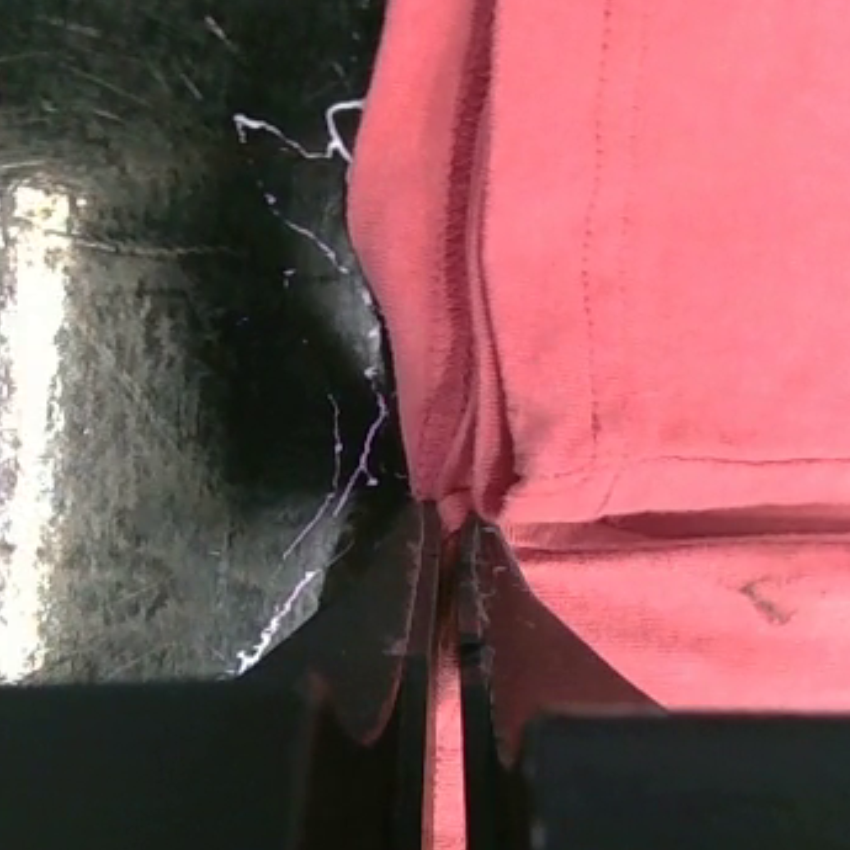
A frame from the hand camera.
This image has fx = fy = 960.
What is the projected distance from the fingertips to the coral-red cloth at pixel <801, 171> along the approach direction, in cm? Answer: Moving straight along its axis, the tool tip reaches the level of the coral-red cloth at pixel <801, 171> after 5.0 cm.
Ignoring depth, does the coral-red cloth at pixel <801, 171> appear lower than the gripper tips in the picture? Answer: No.
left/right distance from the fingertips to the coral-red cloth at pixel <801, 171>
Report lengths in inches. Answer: The lateral move that lines the hand up with the coral-red cloth at pixel <801, 171> is 2.2 in to the right.
